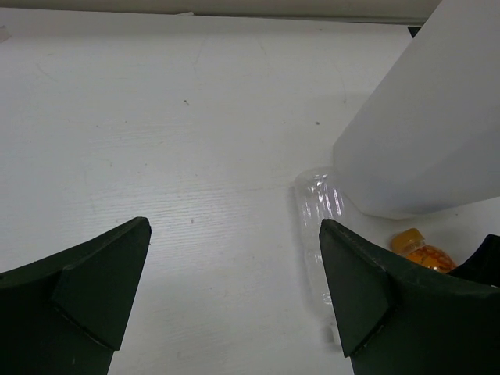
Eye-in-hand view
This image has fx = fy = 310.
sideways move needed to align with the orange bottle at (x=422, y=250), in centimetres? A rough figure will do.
24 right
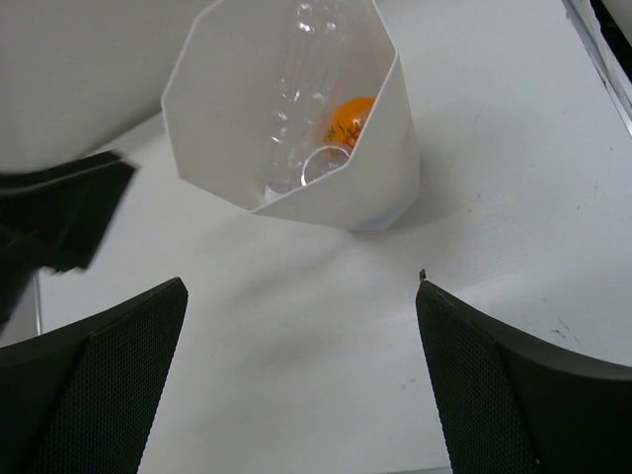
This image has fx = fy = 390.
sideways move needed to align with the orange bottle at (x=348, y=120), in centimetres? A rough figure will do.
4 right
